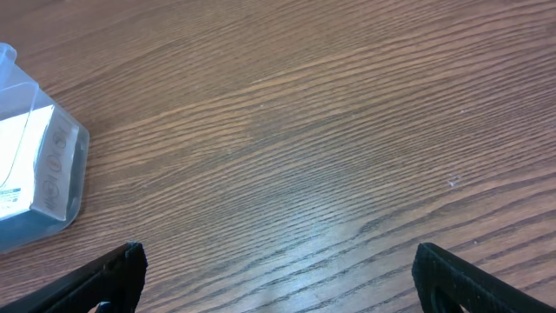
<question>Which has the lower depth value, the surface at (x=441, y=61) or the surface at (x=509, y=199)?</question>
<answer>The surface at (x=509, y=199) sits closer.</answer>
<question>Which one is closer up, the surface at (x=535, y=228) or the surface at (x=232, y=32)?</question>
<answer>The surface at (x=535, y=228), I think.</answer>
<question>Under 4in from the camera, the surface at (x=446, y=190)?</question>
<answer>no</answer>
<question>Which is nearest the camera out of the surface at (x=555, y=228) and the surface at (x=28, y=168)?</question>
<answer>It looks like the surface at (x=555, y=228) is nearer.</answer>
